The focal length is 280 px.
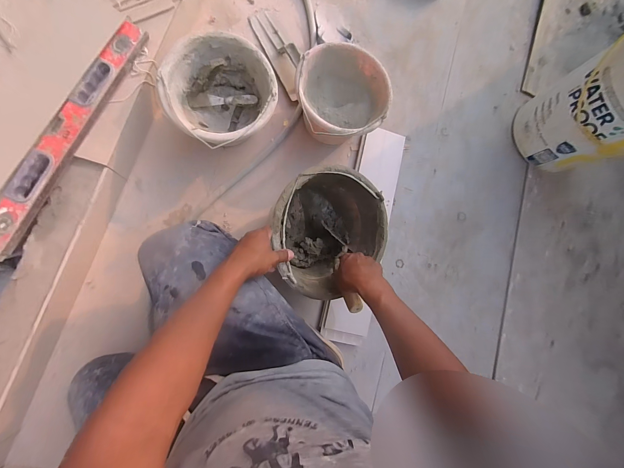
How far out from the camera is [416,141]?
852 millimetres

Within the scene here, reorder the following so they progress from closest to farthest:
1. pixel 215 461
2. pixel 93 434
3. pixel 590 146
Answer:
pixel 93 434
pixel 215 461
pixel 590 146

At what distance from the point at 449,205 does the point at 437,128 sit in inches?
9.68

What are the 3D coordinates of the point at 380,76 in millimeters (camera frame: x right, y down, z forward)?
(172, -395, 707)

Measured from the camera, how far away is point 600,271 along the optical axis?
926 mm

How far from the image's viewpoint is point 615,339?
2.933 ft

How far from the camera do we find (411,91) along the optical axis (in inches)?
34.50

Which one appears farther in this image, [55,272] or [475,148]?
[475,148]

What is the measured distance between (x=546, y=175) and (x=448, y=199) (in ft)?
1.130

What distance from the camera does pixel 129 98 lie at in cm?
64.0

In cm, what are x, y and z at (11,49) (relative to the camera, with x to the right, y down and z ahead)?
(-66.3, -40.7, 62.2)

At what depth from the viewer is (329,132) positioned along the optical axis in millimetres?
668

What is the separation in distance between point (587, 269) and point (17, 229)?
1552 mm

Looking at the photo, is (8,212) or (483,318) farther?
(483,318)

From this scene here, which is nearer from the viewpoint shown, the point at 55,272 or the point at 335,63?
the point at 55,272

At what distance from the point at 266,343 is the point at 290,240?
0.248 meters

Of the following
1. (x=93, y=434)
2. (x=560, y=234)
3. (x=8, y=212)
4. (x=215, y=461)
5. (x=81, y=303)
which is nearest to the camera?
(x=93, y=434)

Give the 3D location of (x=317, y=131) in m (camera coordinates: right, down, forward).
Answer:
(0.014, -0.241, 0.662)

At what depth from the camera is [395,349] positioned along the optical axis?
44.0 cm

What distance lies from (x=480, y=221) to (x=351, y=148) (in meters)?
0.460

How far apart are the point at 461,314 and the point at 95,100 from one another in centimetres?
106.3

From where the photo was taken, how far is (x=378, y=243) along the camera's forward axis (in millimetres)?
643

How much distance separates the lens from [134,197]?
71.8 cm
